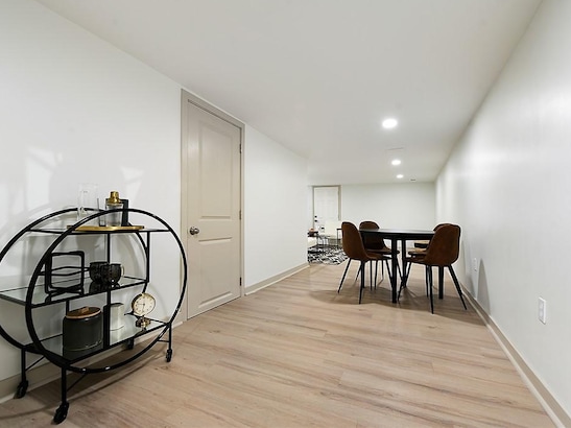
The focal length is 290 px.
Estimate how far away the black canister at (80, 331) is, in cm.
154.6
